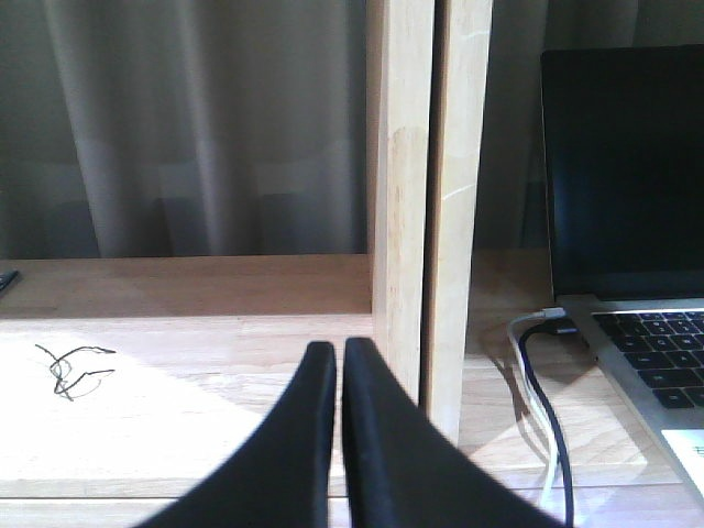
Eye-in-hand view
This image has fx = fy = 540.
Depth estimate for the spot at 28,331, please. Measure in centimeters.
about 45.6 cm

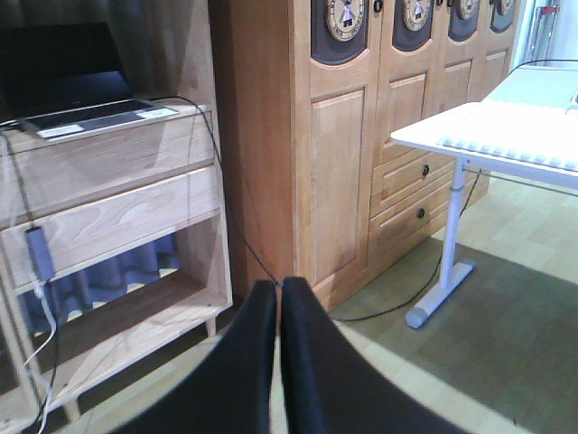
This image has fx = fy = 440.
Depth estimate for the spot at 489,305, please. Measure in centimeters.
about 160.9 cm

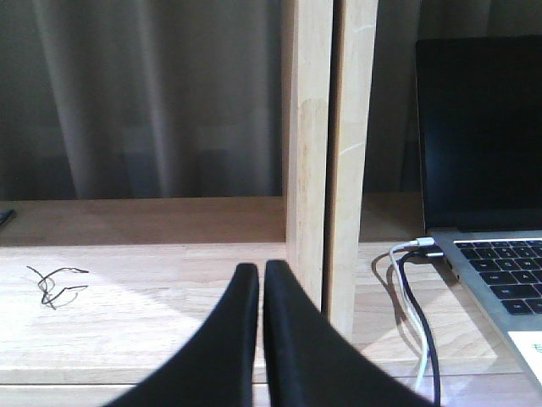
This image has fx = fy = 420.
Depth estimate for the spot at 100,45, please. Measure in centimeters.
about 57.9 cm

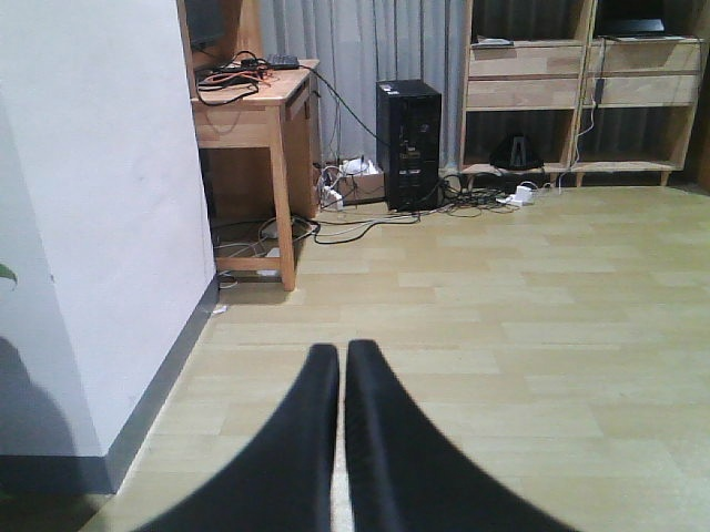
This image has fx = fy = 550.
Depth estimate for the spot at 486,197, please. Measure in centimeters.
about 295.0 cm

